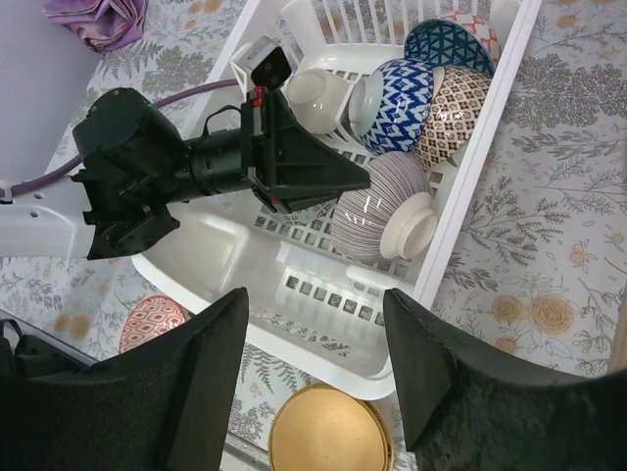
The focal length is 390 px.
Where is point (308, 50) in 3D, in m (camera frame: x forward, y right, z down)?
(0.541, -0.013, -0.268)

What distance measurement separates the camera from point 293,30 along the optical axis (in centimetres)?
51.0

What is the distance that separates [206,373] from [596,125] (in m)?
0.50

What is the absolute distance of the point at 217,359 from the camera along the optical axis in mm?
102

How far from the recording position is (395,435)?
1.283 feet

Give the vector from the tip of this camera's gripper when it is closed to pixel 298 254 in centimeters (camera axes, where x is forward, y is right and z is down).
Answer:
(30.5, -2.1, -0.1)

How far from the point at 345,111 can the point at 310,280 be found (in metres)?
0.21

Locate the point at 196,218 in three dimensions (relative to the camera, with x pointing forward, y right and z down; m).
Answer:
(0.437, -0.137, -0.025)

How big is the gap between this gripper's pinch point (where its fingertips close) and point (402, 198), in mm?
197

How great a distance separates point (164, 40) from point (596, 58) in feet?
2.29

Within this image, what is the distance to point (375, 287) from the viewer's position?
1.147ft

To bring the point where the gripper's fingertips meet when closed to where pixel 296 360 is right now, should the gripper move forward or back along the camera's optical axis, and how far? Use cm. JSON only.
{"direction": "forward", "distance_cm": 16.1}

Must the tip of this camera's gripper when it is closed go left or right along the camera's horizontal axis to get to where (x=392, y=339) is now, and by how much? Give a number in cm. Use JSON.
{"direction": "right", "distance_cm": 2.6}

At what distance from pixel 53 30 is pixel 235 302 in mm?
885

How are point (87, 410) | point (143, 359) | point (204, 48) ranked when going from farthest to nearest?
point (204, 48) → point (143, 359) → point (87, 410)

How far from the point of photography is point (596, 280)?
0.38m

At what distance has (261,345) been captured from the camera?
0.32 m

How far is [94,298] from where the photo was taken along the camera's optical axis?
1.955 feet

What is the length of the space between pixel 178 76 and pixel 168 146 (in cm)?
43.4

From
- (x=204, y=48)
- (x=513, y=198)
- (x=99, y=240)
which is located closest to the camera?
(x=99, y=240)

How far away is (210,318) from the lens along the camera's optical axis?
102 mm

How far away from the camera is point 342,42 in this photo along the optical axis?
1.770ft

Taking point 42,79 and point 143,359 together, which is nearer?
point 143,359

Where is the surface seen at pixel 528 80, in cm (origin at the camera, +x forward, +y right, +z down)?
(46.5, 25.9, -19.5)

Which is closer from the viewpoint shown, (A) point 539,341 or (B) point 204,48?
(A) point 539,341

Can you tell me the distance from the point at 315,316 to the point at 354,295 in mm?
52

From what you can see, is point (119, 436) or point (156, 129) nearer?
point (119, 436)
